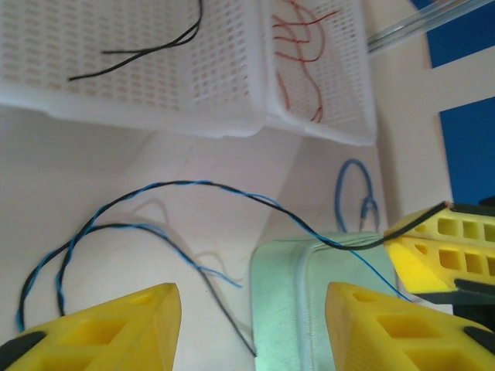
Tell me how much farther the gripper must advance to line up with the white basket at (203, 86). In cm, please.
About 31.5cm.
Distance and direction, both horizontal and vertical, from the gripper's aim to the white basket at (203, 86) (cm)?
Left by 5.8cm, up by 2.0cm.
